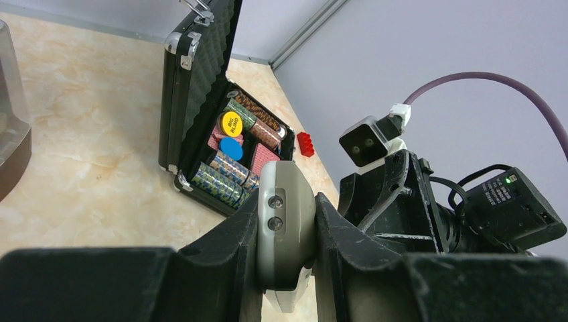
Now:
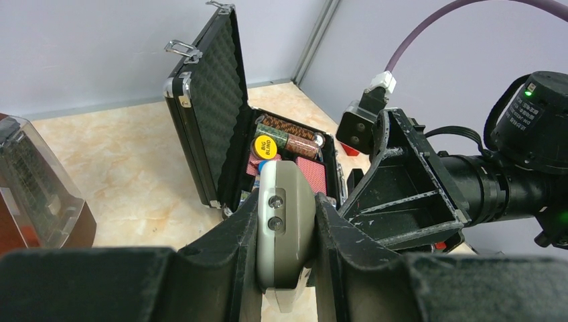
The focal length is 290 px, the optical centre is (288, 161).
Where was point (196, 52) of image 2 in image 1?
[209, 15]
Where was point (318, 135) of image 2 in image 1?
[282, 128]
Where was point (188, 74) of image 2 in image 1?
[197, 35]
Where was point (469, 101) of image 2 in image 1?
[418, 142]
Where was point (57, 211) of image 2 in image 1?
[1, 132]
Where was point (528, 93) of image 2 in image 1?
moved
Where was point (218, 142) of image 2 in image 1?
[191, 106]
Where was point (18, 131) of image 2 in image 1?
out of view
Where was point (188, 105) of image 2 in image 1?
[188, 67]
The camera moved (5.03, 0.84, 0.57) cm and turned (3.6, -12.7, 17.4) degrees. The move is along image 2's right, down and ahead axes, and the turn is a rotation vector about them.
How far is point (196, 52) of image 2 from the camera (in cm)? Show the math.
Match in image 1: (209, 15)
Lens distortion: small
Without the rotation = (209, 15) rotated by (-3.6, 12.7, -17.4) degrees = (241, 62)
Disparity in x = 241 - 196 = 45 px
Pixels from centre = 241 - 288 = -47 px
Depth = (focal length * move right - pixels from centre * move ahead) / disparity = (290 * 5.03 - (-47) * 0.57) / 45 = (1458.7 - (-26.79)) / 45 = 1485.49 / 45 = 33.0 cm
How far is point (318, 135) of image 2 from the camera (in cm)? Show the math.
Match in image 1: (282, 128)
Lens distortion: small
Without the rotation = (282, 128) rotated by (-3.6, 12.7, -17.4) degrees = (339, 139)
Disparity in x = 339 - 318 = 21 px
Pixels from centre = 339 - 288 = 51 px
Depth = (focal length * move right - pixels from centre * move ahead) / disparity = (290 * 5.03 - 51 * 0.57) / 21 = (1458.7 - 29.07) / 21 = 1429.63 / 21 = 68.1 cm
